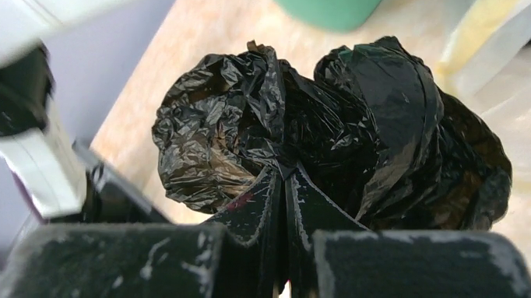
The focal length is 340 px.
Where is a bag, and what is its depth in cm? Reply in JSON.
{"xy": [399, 154], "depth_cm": 12.7}
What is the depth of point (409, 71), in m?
0.142
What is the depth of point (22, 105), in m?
0.287
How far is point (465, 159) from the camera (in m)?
0.147
